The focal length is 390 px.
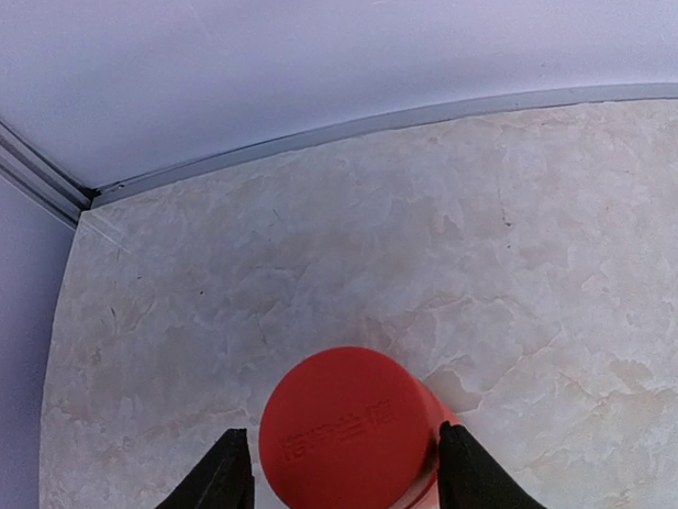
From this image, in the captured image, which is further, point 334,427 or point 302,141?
point 302,141

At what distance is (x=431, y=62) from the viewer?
0.892 feet

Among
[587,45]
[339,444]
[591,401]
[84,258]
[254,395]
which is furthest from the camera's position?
[84,258]

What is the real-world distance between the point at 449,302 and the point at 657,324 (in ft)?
0.431

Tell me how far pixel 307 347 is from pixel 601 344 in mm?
172

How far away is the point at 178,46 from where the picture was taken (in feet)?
0.809

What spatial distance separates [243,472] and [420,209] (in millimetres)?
196

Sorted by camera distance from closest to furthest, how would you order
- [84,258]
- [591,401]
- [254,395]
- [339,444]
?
1. [339,444]
2. [591,401]
3. [254,395]
4. [84,258]

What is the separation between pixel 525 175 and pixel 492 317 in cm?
10.1

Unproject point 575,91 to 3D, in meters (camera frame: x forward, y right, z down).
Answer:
(0.269, 0.202, -0.139)

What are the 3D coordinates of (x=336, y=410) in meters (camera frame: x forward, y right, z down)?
(0.094, -0.001, 0.040)

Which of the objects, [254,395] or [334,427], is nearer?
[334,427]

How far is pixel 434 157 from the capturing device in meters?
0.261

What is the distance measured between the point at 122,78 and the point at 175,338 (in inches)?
8.40

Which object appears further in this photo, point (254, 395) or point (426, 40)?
point (426, 40)

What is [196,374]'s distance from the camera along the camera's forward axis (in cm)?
23.6

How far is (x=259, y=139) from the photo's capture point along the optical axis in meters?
0.343

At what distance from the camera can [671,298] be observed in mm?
174

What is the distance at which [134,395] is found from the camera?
9.51 inches

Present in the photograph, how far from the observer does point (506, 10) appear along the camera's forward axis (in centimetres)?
22.5

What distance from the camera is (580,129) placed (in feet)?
0.787

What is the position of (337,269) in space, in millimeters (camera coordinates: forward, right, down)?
(243, -1, 10)

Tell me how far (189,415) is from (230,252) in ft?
0.383
